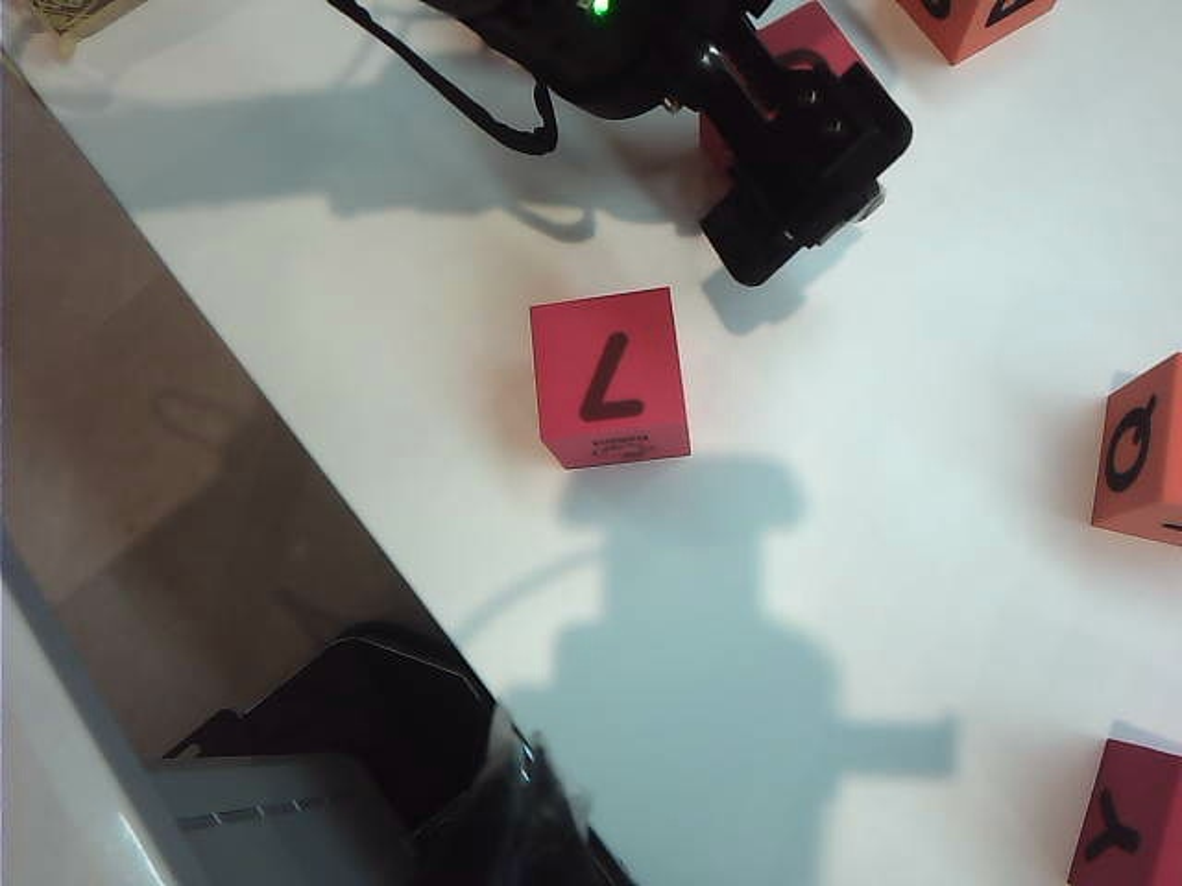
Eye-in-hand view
Query: How much is the width of the red block seen at x=604, y=351?
Options: 8.5 centimeters | 5.0 centimeters
Result: 5.0 centimeters
Query: Could you estimate how far the orange block seen at x=963, y=26 is from the camera?
Options: 17.9 centimeters | 33.7 centimeters | 120.2 centimeters | 63.7 centimeters
Result: 33.7 centimeters
